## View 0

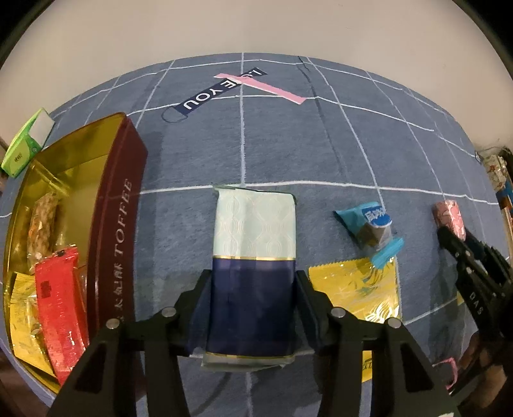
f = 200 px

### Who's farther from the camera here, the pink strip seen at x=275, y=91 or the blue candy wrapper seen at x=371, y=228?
The pink strip is deeper.

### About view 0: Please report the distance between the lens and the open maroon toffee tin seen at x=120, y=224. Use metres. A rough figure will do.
I'd estimate 0.12 meters.

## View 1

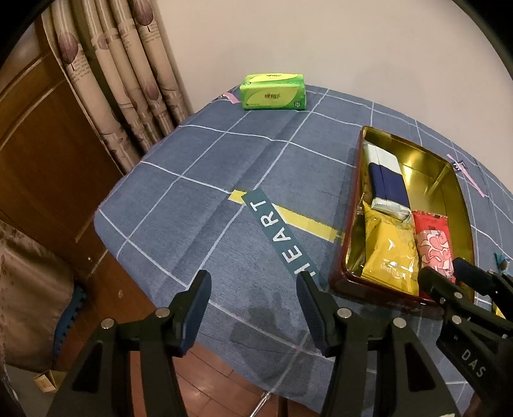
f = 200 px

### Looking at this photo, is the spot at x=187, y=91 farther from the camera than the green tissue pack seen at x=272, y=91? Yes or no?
Yes

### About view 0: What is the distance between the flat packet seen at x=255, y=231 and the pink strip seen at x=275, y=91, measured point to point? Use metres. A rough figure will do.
My estimate is 0.19 meters.

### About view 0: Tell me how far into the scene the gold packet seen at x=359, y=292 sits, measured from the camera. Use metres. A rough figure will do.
Roughly 0.12 meters from the viewpoint.

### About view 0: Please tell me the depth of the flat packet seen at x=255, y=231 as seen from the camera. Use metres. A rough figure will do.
Close to 0.12 meters.

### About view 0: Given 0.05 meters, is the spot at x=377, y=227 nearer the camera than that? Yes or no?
No

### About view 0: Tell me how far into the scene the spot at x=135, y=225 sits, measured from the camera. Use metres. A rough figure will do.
About 0.14 meters.

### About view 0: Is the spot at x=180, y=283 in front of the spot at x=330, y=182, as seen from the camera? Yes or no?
Yes

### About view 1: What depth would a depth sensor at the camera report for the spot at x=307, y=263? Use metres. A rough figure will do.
It's about 0.19 meters away.

